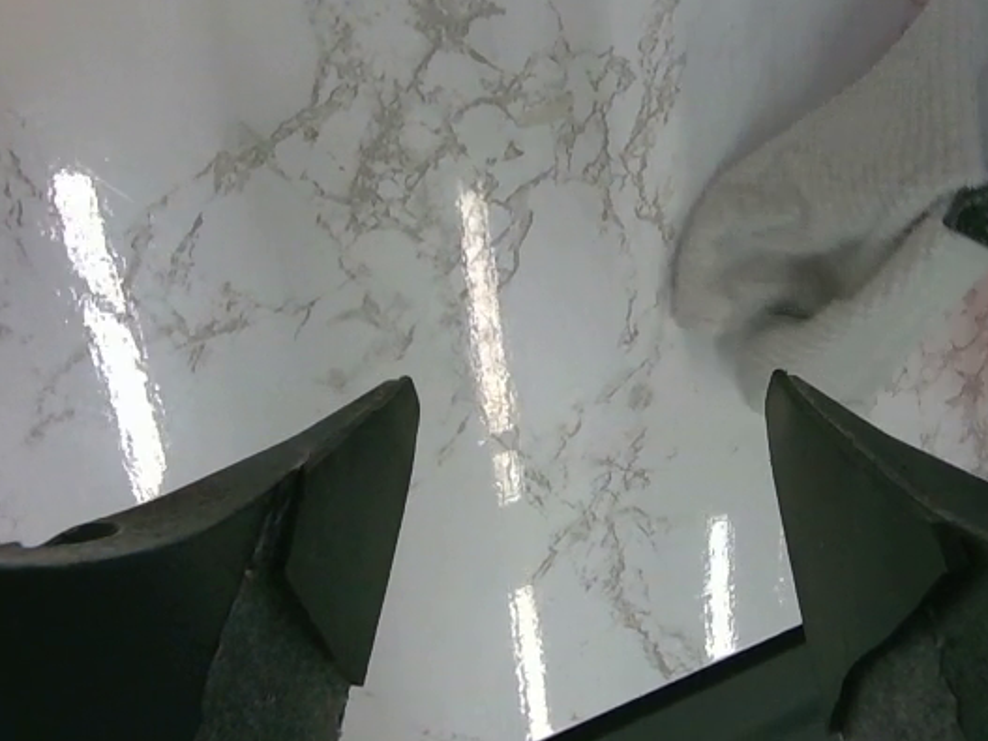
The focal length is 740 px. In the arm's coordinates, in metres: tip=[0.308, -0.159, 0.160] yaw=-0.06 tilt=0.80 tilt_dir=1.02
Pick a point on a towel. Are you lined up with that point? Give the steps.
Towel: pixel (820, 261)
Where the gripper would land if lowered straight down: (421, 283)
Error right in the picture ≈ 0.159 m
Error up in the picture ≈ 0.004 m
Picture right, in the arm's axes = (cos(yaw), sin(yaw)) = (cos(-0.06), sin(-0.06)) = (0.998, -0.060)
Picture up, in the arm's axes = (-sin(yaw), cos(yaw)) = (0.060, 0.998)
Move = error right · picture right + error up · picture up = 0.159 · (0.998, -0.060) + 0.004 · (0.060, 0.998) = (0.159, -0.006) m
Goal = tip + move = (0.308, -0.159) + (0.159, -0.006) = (0.467, -0.165) m
Length of the move = √(0.159² + (-0.006)²) = 0.159 m
Lined up (within 0.02 m)? 0.159 ≥ 0.02, so no
